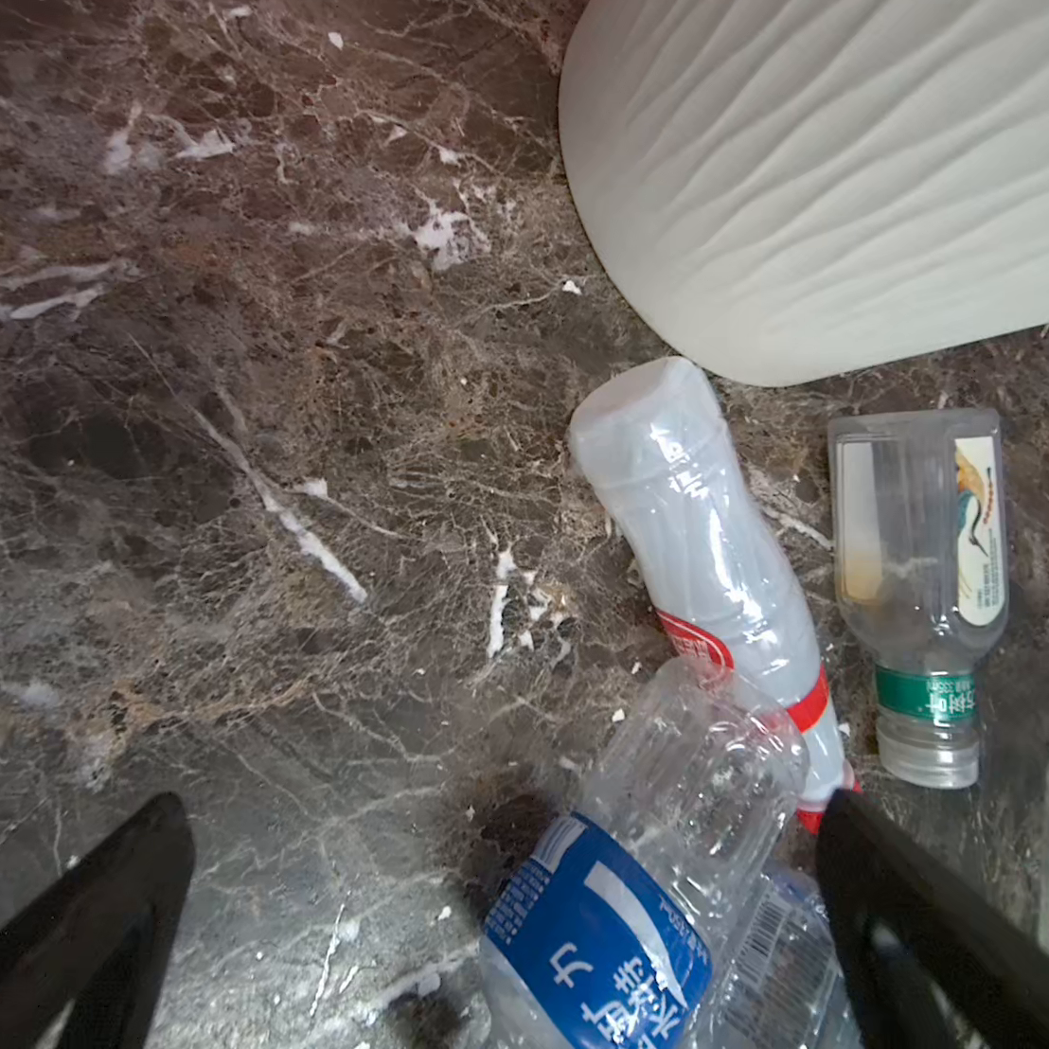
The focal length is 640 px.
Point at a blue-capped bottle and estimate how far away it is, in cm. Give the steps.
Pixel: (621, 916)
Opposite edges: (554, 823), (742, 936)
Size in pixels = sqrt((742 - 554)^2 + (936 - 823)^2) = 219 px
Physical size: about 7.1 cm
Distance from the camera = focal length * physical size / size in pixels = 640 * 7.1 / 219 = 20.7 cm
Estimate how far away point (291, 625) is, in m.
0.219
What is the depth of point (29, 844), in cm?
18.2
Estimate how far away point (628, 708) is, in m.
0.267
